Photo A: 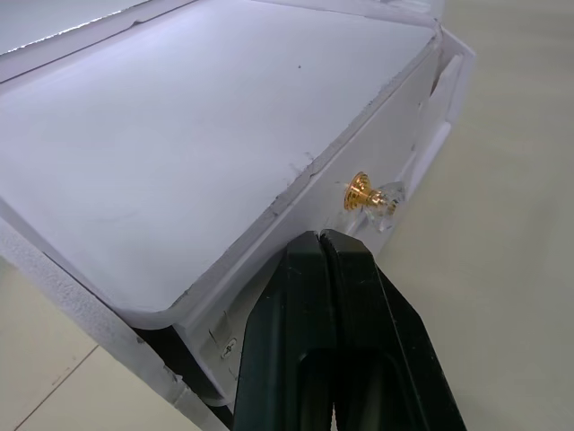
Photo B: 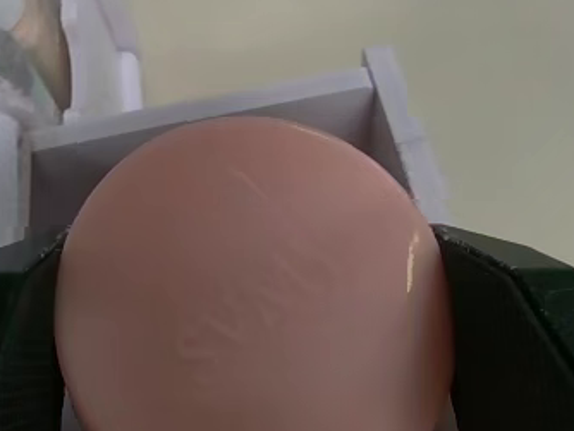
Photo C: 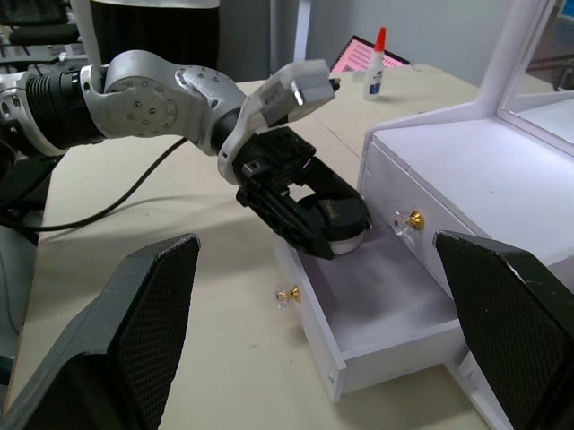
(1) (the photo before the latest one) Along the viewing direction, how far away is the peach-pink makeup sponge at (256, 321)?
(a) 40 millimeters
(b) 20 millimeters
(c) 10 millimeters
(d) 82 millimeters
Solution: d
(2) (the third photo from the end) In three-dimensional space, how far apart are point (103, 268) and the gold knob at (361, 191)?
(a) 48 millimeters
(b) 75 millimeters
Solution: b
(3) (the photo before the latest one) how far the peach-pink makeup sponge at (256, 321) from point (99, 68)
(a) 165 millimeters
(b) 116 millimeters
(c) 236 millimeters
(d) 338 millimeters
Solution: a
